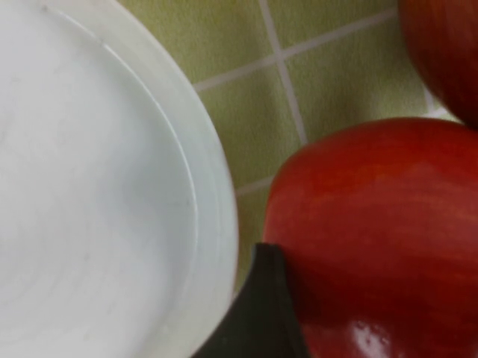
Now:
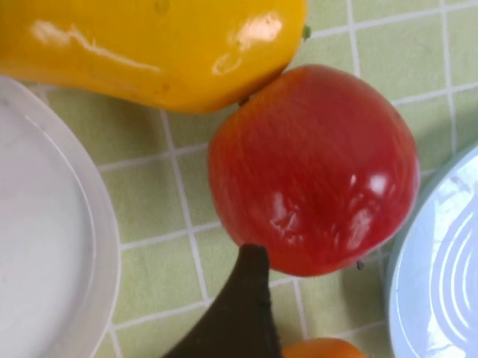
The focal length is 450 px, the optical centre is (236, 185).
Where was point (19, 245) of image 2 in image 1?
[96, 208]
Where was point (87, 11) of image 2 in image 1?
out of view
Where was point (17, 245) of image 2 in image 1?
[94, 210]
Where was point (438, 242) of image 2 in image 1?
out of view
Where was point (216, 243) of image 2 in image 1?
hidden
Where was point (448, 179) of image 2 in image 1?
out of view
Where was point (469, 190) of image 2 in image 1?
out of view
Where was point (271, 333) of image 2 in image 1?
on the gripper
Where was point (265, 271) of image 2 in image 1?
on the gripper
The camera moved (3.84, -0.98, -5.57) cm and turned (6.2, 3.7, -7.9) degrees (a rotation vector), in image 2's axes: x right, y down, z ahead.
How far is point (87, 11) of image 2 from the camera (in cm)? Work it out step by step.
Same point in image 1: out of view, so can't triangulate
Depth ≈ 14.5 cm
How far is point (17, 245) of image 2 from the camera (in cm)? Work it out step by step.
Same point in image 1: (94, 210)
Lens distortion: small
With the camera's turn undone = (94, 210) rotated by (-6.2, -3.7, 7.9) degrees = (54, 238)
Parallax in x = 54 - 17 = 37 px
Pixels from centre = 54 - 236 = -182 px
Depth = (focal length × move right - pixels from centre × move ahead) / parallax = (450 × 3.84 - (-182) × (-5.57)) / 37 = (1728 - 1013.74) / 37 = 714.26 / 37 = 19.3 cm
